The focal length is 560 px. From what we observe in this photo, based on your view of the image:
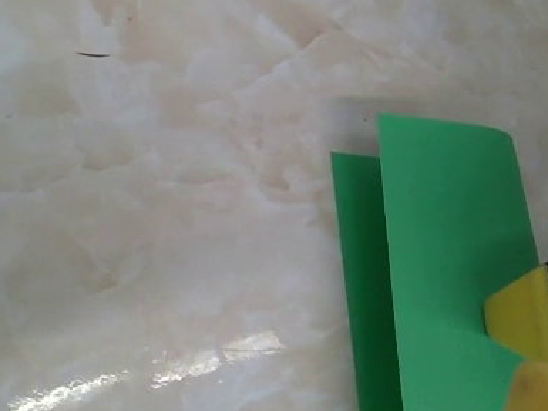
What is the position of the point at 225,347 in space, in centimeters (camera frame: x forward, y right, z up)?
(20.8, -1.8, -5.2)

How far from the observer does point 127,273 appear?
0.649ft

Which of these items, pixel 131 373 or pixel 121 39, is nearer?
pixel 131 373

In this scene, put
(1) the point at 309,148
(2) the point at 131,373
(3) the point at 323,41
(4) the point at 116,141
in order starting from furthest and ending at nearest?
(3) the point at 323,41, (1) the point at 309,148, (4) the point at 116,141, (2) the point at 131,373

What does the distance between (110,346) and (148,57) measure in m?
0.12

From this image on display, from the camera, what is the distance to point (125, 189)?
0.675ft

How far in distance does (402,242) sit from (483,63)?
159mm

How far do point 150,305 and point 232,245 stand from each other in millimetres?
41

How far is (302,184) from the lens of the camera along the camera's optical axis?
24.7 cm

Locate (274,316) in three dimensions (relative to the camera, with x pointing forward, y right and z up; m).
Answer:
(0.222, 0.000, -0.043)

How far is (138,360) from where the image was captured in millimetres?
192

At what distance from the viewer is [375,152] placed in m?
0.27

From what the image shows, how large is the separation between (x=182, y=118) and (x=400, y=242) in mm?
101

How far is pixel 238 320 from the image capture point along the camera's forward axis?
0.21 meters

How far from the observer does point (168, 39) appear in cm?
23.4

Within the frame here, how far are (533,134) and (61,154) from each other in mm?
268

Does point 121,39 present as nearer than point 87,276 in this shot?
No

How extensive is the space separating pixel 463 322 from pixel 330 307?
0.170 feet

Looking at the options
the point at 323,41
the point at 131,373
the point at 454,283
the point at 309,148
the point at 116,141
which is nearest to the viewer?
the point at 131,373

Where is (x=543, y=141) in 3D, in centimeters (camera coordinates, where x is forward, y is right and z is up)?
(34.0, 15.7, 3.8)

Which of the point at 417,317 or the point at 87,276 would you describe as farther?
the point at 417,317

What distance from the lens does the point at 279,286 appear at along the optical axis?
0.745 feet

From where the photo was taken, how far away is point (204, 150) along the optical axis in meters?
0.23
